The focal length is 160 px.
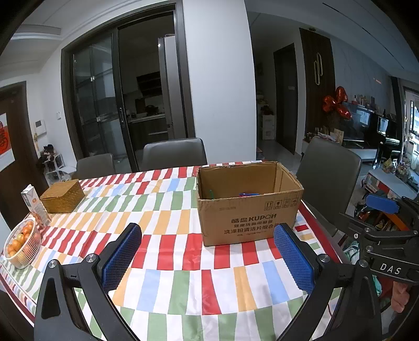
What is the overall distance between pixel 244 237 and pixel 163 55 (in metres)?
1.816

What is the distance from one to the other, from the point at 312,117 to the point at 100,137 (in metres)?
3.058

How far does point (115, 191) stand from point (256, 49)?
4175 mm

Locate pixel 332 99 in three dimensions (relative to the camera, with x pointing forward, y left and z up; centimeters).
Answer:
(174.6, -198.9, 124.9)

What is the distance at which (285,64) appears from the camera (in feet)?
7.621

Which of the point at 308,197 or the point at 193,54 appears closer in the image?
the point at 308,197

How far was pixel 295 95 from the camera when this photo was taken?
2348mm

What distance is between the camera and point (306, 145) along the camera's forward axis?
86.52 inches

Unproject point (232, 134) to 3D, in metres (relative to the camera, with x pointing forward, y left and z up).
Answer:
(1.507, -0.246, 0.418)

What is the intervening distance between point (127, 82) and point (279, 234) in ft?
13.260

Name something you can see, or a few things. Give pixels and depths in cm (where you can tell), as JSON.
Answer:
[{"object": "blue-and-red packet", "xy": [249, 195]}, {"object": "closed woven wicker box", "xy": [62, 195]}, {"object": "counter", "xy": [167, 252], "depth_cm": 37.3}, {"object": "open brown cardboard box", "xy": [249, 209], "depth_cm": 31.9}, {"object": "upright white-and-orange drink carton", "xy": [35, 206]}]

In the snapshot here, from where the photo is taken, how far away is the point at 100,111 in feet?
4.638

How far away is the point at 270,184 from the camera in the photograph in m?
0.463

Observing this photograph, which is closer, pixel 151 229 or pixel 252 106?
pixel 151 229

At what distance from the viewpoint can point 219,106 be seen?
1370mm

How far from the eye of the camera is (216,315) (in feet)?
0.735

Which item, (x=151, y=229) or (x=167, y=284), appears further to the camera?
(x=151, y=229)

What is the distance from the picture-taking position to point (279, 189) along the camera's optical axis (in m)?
0.434
